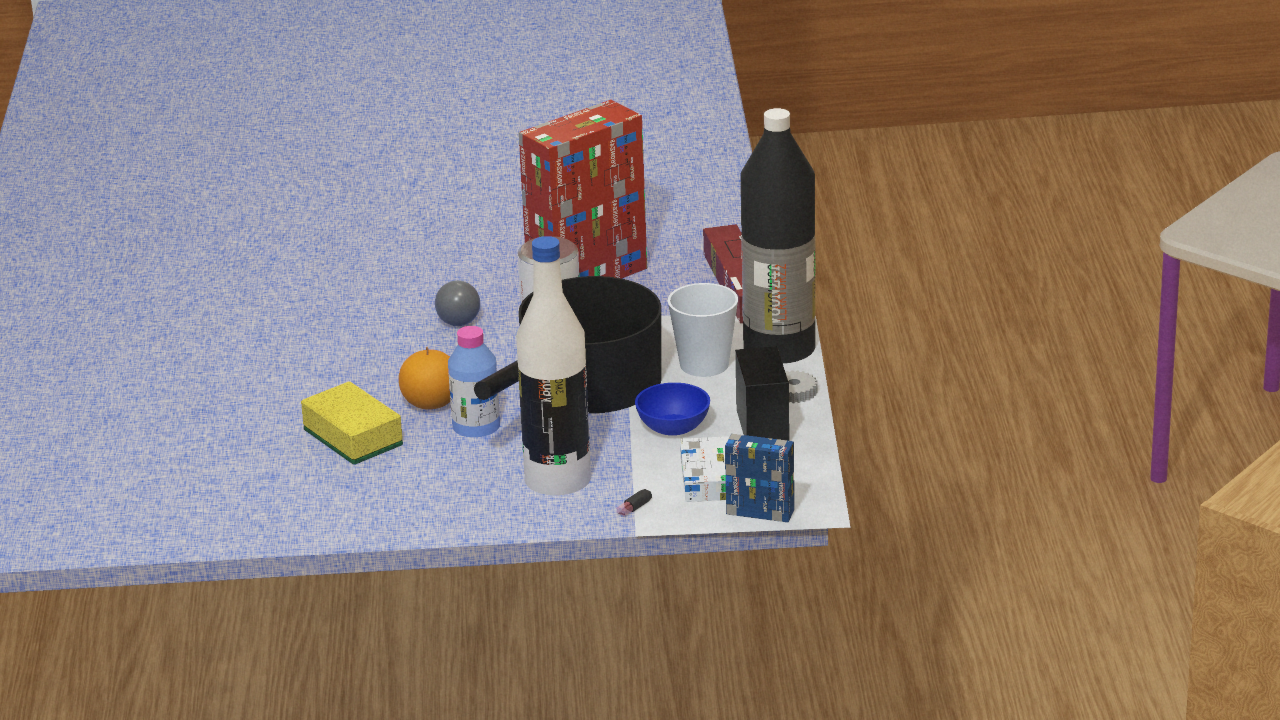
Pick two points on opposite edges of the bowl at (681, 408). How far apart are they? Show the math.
True span ≈ 8.4 cm
Edges: (636, 408), (708, 408)
Span in the image = 708 - 636 = 72 px
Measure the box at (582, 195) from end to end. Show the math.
True span ≈ 20.7 cm
Edges: (579, 111), (585, 275)
Span in the image = √((585 - 579)² + (275 - 111)²) = 164 px
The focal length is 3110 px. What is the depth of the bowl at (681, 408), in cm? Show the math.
Distance = focal length · true span / span in the image = 3110 · 8.4 / 72 = 362.8 cm
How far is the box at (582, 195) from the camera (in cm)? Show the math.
Distance = focal length · true span / span in the image = 3110 · 20.7 / 164 = 392.5 cm
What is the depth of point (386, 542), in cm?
342.6
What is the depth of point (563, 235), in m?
3.86
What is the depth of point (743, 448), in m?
3.40
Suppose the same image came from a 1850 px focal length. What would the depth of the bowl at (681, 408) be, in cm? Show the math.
Distance = focal length · true span / span in the image = 1850 · 8.4 / 72 = 215.8 cm
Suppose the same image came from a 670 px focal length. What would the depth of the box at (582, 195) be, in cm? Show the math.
Distance = focal length · true span / span in the image = 670 · 20.7 / 164 = 84.6 cm
